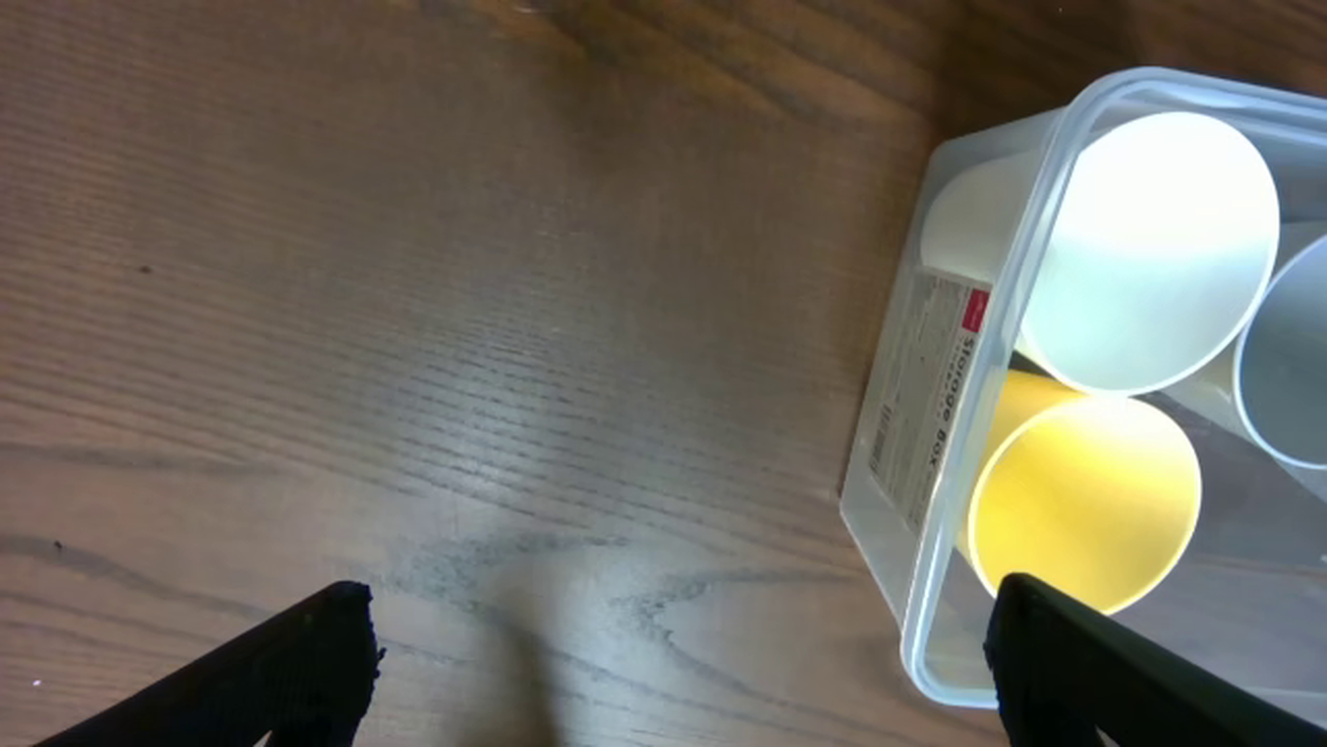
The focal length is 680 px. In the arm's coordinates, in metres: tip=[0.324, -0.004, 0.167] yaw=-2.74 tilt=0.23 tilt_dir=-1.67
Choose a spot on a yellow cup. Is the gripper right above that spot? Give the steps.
Yellow cup: at (1089, 484)
Spot straight below the gripper: (615, 347)
Error right in the image: about 0.165 m
Error up in the image: about -0.040 m
Image right, in the arm's axes = (cos(yaw), sin(yaw)) = (cos(-2.74), sin(-2.74)) = (-0.920, -0.391)
Image up, in the arm's axes = (-sin(yaw), cos(yaw)) = (0.391, -0.920)
Move = error right * image right + error up * image up = 0.165 * (-0.920, -0.391) + (-0.040) * (0.391, -0.920) = (-0.167, -0.028) m
Target = tip + move = (0.324, -0.004) + (-0.167, -0.028) = (0.157, -0.032) m
Length of the move = sqrt((-0.167)^2 + (-0.028)^2) = 0.169 m
Lined up (within 0.02 m)? 0.169 >= 0.02, so no
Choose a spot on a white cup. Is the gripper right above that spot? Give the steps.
White cup: at (1158, 260)
Spot straight below the gripper: (615, 347)
Error right in the image: about 0.153 m
Error up in the image: about 0.041 m
Image right, in the arm's axes = (cos(yaw), sin(yaw)) = (cos(-2.74), sin(-2.74)) = (-0.920, -0.391)
Image up, in the arm's axes = (-sin(yaw), cos(yaw)) = (0.391, -0.920)
Move = error right * image right + error up * image up = 0.153 * (-0.920, -0.391) + 0.041 * (0.391, -0.920) = (-0.125, -0.098) m
Target = tip + move = (0.324, -0.004) + (-0.125, -0.098) = (0.199, -0.102) m
Length of the move = sqrt((-0.125)^2 + (-0.098)^2) = 0.159 m
Lined up (within 0.02 m)? 0.159 >= 0.02, so no
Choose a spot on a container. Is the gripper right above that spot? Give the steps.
Container: at (1232, 611)
Spot straight below the gripper: (615, 347)
Error right in the image: about 0.306 m
Error up in the image: about -0.139 m
Image right, in the arm's axes = (cos(yaw), sin(yaw)) = (cos(-2.74), sin(-2.74)) = (-0.920, -0.391)
Image up, in the arm's axes = (-sin(yaw), cos(yaw)) = (0.391, -0.920)
Move = error right * image right + error up * image up = 0.306 * (-0.920, -0.391) + (-0.139) * (0.391, -0.920) = (-0.336, 0.008) m
Target = tip + move = (0.324, -0.004) + (-0.336, 0.008) = (-0.012, 0.004) m
Length of the move = sqrt((-0.336)^2 + 0.008^2) = 0.336 m
Lined up (within 0.02 m)? 0.336 >= 0.02, so no
